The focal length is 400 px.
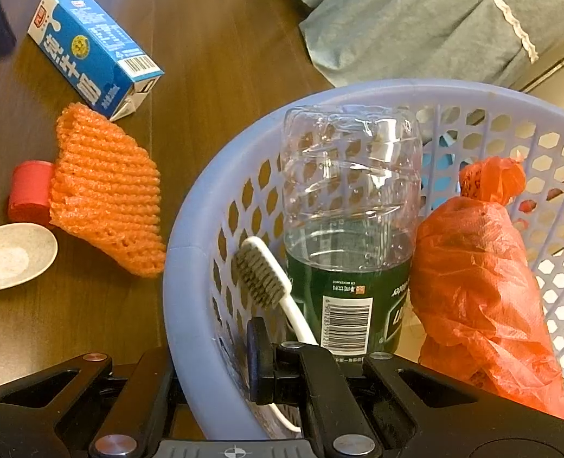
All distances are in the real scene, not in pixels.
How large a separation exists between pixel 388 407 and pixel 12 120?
0.288 meters

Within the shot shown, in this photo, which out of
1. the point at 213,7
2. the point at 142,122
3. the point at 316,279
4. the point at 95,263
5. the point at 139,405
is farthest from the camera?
the point at 213,7

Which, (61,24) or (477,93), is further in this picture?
(61,24)

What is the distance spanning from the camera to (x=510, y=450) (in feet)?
0.170

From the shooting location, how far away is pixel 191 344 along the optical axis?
8.9 centimetres

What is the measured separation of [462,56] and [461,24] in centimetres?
7.0

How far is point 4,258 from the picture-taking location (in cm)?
19.0

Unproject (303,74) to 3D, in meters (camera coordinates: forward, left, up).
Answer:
(0.631, -0.040, 0.252)

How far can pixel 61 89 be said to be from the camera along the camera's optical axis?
0.278m

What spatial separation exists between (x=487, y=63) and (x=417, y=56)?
146 mm

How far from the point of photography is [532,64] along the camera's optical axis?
0.612 metres

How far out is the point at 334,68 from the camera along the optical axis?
2.365 feet

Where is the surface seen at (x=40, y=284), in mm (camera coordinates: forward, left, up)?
(206, 140, -33)

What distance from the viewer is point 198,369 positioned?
85 mm

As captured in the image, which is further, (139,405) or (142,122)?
(142,122)

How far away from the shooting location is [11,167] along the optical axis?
0.220 metres

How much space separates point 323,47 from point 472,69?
0.954 feet
